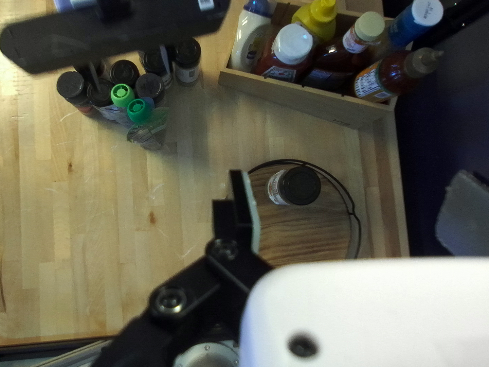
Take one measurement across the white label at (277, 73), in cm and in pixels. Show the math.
Actual size ~ 4.7 cm
Endpoints: (265, 71), (294, 76)
Apparent size = sqrt((294 - 265)**2 + (76 - 71)**2) = 29 px
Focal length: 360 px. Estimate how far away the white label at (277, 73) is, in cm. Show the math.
Depth = focal length * actual size / apparent size = 360 * 4.7 / 29 = 58.3 cm
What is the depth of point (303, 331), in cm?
6.7
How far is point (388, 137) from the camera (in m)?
0.663
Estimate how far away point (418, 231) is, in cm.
83.9
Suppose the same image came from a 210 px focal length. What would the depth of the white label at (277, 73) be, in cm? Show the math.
Depth = focal length * actual size / apparent size = 210 * 4.7 / 29 = 34.0 cm
